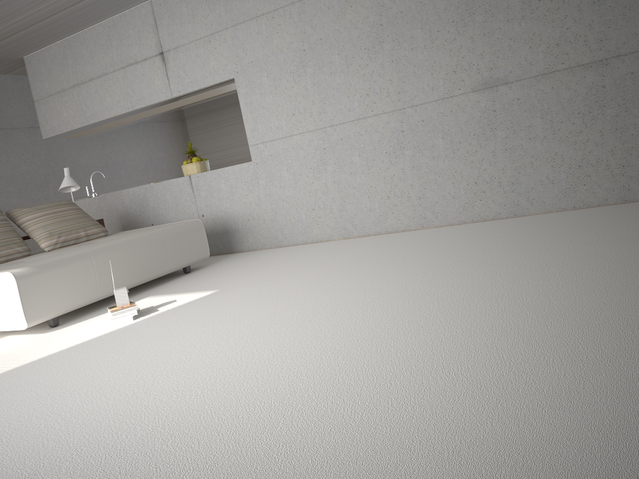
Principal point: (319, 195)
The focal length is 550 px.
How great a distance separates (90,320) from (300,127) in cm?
280

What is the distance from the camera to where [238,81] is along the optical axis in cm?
614

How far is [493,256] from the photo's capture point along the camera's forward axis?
3.63m

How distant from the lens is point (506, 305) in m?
2.59

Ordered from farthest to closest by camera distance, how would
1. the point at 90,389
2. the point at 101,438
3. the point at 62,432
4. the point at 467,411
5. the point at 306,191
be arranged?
the point at 306,191
the point at 90,389
the point at 62,432
the point at 101,438
the point at 467,411

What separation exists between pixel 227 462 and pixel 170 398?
71cm

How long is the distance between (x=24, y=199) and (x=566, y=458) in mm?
8714

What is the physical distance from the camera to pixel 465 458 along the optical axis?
1447 mm

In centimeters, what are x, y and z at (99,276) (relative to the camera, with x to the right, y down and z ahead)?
(-185, 68, 465)

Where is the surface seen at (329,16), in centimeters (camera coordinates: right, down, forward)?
(10, -179, 552)

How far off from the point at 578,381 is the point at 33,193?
8.61 m

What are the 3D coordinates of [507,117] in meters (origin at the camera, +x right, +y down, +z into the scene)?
(1.66, -0.69, 4.88)

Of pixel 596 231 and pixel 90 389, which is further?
pixel 596 231

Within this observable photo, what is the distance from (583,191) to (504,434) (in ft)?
12.0

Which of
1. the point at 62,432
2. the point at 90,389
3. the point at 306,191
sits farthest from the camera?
the point at 306,191

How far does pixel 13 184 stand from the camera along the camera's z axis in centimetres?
829

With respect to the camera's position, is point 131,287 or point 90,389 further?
point 131,287

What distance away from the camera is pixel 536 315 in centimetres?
238

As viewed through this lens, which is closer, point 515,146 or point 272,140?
point 515,146

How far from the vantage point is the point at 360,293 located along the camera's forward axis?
340 centimetres

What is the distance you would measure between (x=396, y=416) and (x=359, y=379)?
0.36m

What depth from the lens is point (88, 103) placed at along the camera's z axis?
729 cm

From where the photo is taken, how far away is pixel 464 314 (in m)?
2.59
